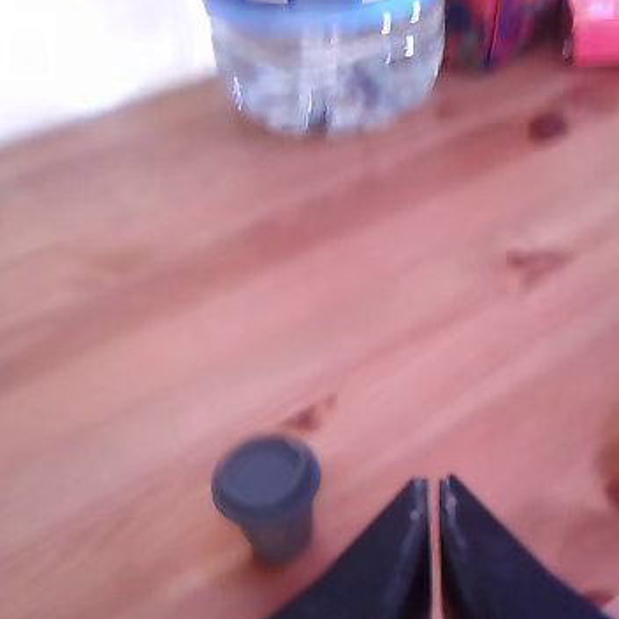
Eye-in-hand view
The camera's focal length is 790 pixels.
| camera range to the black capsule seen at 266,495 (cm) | 25.7 |
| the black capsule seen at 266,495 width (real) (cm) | 3.3 |
